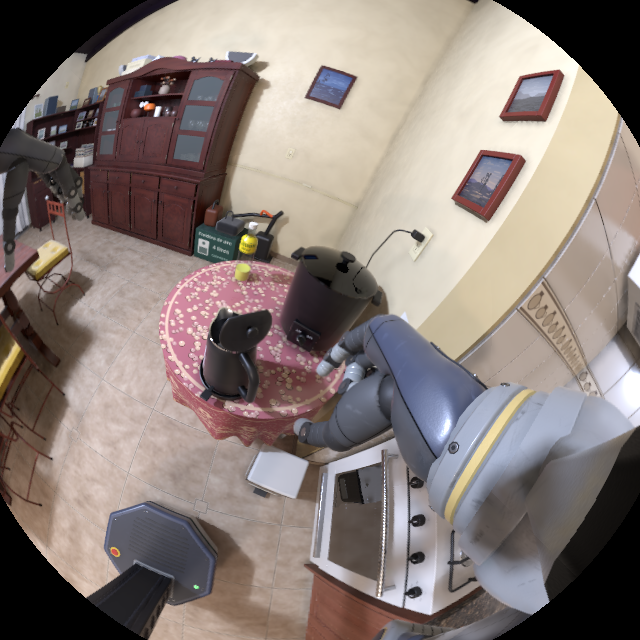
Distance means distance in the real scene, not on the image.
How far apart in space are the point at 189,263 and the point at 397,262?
193.7 centimetres

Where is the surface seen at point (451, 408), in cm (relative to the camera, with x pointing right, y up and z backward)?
(4.4, -3.0, -6.1)

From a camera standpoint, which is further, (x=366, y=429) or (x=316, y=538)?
(x=316, y=538)

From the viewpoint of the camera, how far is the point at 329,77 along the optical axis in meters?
1.088

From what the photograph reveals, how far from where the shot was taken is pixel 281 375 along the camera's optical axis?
0.692 meters

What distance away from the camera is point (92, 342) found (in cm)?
93.6

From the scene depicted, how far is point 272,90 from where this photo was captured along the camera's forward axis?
1.199 metres

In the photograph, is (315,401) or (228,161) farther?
(228,161)

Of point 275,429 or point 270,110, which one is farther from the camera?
point 270,110

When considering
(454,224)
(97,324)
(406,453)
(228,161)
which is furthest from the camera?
(228,161)

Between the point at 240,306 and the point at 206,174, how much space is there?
5.101 feet

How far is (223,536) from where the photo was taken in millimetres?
635

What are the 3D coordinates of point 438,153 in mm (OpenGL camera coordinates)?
(514, 722, -658)

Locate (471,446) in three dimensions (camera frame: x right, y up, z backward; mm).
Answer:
(43, -36, -45)

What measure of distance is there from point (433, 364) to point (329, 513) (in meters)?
1.099

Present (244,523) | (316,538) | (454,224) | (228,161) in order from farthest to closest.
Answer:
(228,161)
(244,523)
(316,538)
(454,224)

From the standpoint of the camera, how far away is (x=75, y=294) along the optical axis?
102.2 centimetres

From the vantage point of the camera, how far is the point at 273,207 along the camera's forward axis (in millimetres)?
2067

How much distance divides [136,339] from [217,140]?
173.9 cm

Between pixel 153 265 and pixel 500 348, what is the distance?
242.6cm

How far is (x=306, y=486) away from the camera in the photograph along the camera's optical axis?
1007 millimetres

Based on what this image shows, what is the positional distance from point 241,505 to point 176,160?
8.632 ft

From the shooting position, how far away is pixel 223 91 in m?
0.924
